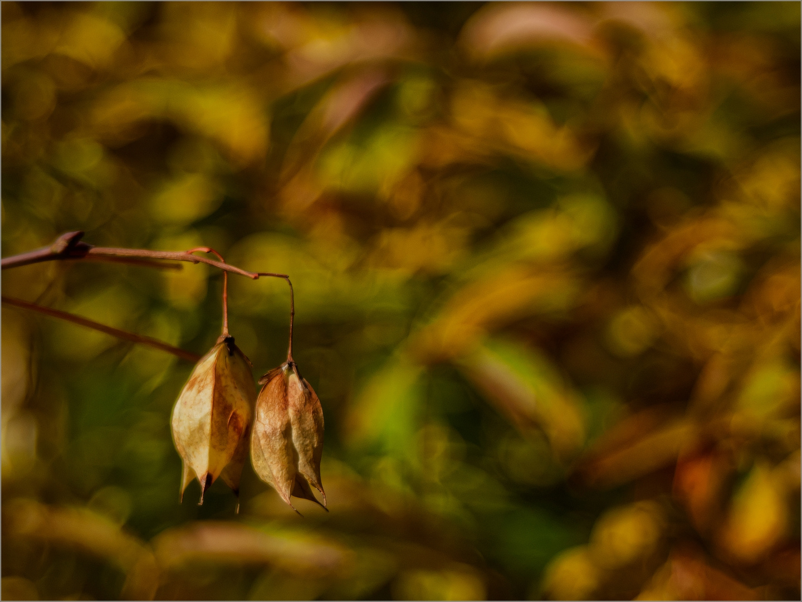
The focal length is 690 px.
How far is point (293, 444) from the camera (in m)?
0.16
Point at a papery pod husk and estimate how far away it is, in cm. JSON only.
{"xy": [214, 418], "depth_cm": 15.9}
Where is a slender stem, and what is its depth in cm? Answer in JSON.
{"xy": [169, 256], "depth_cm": 13.5}
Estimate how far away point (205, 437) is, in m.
0.16
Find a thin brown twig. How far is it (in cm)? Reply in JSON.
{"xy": [134, 262], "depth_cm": 17.3}
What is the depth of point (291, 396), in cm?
16.0
